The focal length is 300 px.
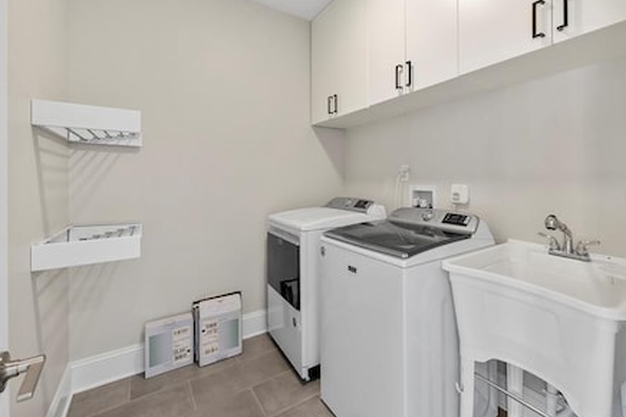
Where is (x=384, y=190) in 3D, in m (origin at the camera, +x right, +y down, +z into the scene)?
(0.58, -0.15, 2.25)

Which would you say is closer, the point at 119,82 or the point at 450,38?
the point at 450,38

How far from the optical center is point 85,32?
1917mm

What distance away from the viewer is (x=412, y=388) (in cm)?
119

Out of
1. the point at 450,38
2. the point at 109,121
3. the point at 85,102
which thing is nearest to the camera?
the point at 450,38

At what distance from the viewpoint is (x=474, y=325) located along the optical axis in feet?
3.71

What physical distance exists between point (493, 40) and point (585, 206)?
0.82m

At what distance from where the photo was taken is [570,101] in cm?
114

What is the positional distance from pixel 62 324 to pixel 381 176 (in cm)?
204

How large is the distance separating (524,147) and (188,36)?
2.22 metres

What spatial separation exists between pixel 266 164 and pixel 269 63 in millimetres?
792

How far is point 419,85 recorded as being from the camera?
4.69 ft

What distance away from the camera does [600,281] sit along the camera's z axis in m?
1.05

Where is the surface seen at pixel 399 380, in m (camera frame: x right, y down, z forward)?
(0.36, 0.65, 1.19)

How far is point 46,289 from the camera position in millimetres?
1594

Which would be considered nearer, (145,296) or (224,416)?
(224,416)

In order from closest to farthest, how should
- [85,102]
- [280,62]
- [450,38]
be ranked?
[450,38]
[85,102]
[280,62]

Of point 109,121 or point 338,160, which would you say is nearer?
point 109,121

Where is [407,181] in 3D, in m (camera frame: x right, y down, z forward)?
(0.69, -0.20, 2.04)

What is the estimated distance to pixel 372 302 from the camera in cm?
129

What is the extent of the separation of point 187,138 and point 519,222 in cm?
212

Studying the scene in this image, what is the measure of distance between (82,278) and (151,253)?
0.34 metres

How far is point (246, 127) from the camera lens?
7.74 feet
